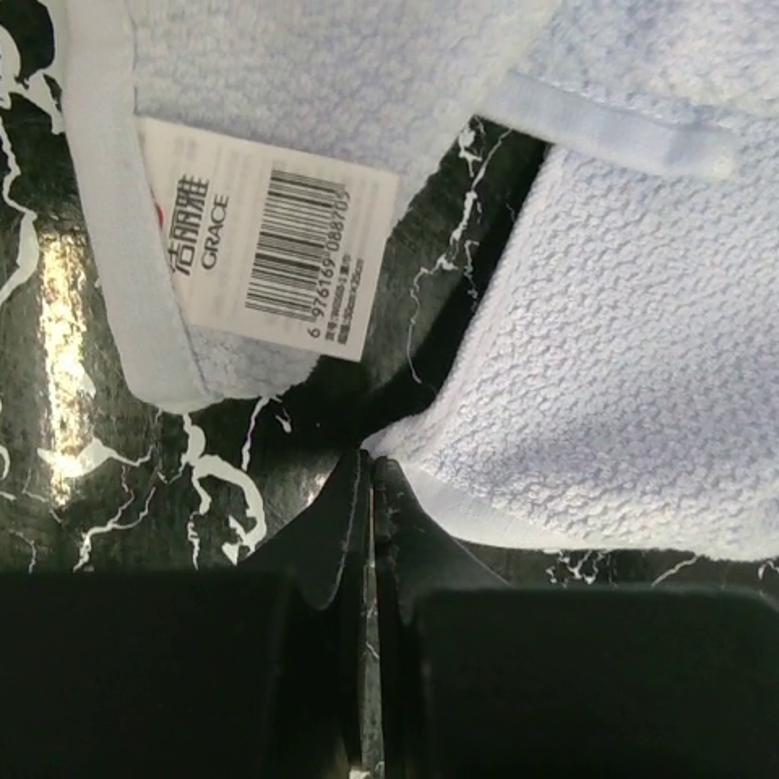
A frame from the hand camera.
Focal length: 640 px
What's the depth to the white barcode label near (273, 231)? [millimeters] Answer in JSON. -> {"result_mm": 134}
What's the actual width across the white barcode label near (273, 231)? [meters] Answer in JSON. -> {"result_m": 0.047}
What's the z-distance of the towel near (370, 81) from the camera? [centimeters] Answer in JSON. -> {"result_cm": 12.5}
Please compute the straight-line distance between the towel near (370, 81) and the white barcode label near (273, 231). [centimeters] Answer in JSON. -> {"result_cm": 3.6}
